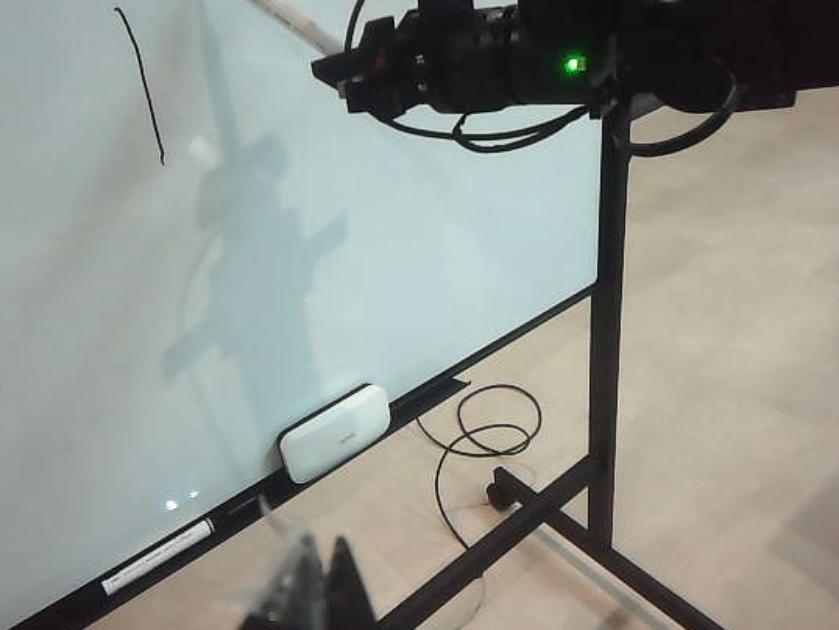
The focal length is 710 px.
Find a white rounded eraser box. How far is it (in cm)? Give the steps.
Location: (332, 432)
Edges: (282, 466), (389, 401)
Size in the image = √((389 − 282)² + (466 − 401)²) = 125 px
Actual size ≈ 13.5 cm
Depth = focal length × actual size / size in the image = 710 × 13.5 / 125 = 76.7 cm
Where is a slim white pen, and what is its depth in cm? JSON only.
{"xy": [159, 555], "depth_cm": 67.4}
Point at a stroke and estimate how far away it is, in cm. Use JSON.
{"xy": [144, 83], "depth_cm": 53.8}
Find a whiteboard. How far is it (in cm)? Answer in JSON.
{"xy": [35, 342], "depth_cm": 55.4}
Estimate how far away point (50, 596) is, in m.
0.64
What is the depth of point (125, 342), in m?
0.60
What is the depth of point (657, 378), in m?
1.83
